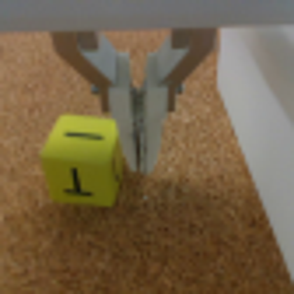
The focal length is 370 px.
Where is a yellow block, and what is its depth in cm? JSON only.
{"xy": [82, 155], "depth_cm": 17.4}
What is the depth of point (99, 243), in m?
0.18
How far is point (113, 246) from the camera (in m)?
0.18
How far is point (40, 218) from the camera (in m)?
0.19
